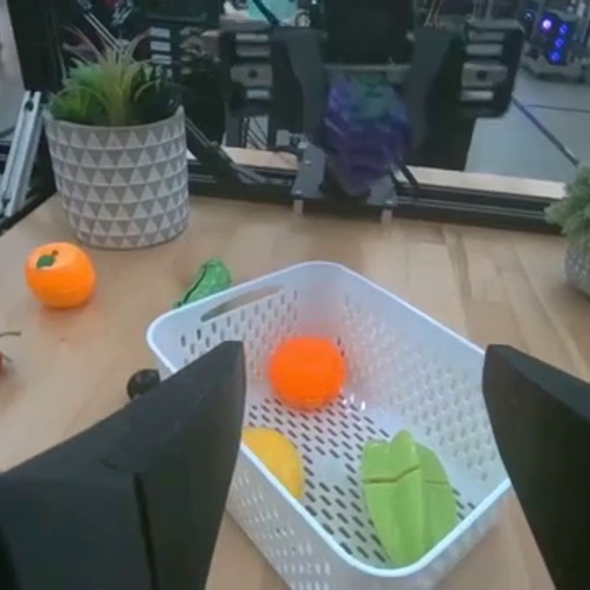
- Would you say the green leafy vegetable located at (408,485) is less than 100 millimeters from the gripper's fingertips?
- no
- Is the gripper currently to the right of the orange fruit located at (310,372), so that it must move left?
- yes
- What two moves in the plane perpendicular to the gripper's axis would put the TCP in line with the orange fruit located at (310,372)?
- Move 1 centimeter to the left and 12 centimeters down.
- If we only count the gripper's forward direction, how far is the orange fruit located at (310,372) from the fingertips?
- 22 centimeters along the approach axis.
